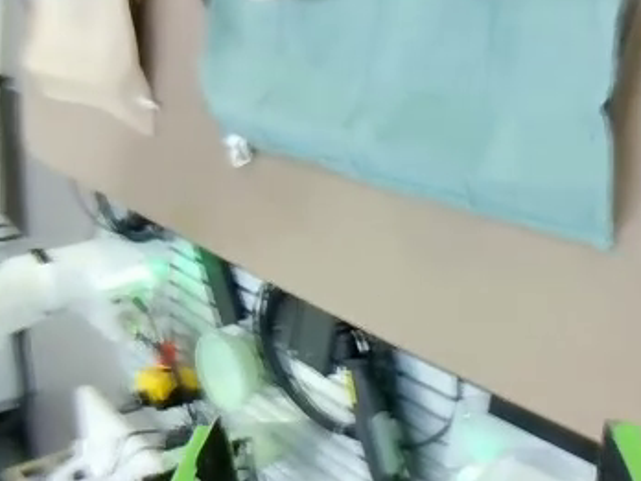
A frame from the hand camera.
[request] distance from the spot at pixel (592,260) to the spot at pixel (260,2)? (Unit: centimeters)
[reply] roughly 34.6 cm
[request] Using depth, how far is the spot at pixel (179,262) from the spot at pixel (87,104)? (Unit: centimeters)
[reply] roughly 29.7 cm
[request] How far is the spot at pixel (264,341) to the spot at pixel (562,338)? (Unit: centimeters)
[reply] roughly 53.8 cm
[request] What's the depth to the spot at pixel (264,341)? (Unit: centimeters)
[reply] roughly 89.0 cm
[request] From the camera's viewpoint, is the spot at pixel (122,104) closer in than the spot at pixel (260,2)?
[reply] no
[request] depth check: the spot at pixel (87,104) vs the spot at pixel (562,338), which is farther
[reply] the spot at pixel (87,104)
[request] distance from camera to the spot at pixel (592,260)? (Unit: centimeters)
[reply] roughly 38.5 cm
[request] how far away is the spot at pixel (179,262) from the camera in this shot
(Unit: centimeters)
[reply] roughly 105.1 cm
